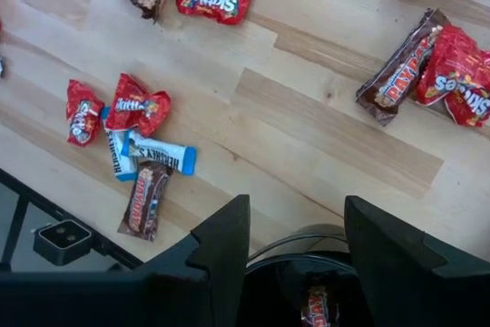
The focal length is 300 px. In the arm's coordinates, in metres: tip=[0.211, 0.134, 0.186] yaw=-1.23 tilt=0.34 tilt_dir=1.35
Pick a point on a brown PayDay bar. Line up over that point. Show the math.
Brown PayDay bar: at (382, 94)
Going straight down, the gripper lands at: (345, 145)
Offset right in the image ~ 0.031 m
Offset up in the image ~ 0.049 m
Image right, in the arm's axes = (cos(yaw), sin(yaw)) = (cos(-1.23), sin(-1.23)) = (0.334, -0.942)
Image up, in the arm's axes = (-sin(yaw), cos(yaw)) = (0.942, 0.334)
Move = offset right * image right + offset up * image up = 0.031 * (0.334, -0.942) + 0.049 * (0.942, 0.334) = (0.057, -0.013) m
Goal = tip + move = (0.211, 0.134) + (0.057, -0.013) = (0.268, 0.121) m
Distance to move = sqrt(0.057**2 + (-0.013)**2) = 0.058 m
Lined up before moving (within 0.02 m)? 0.058 >= 0.02, so no
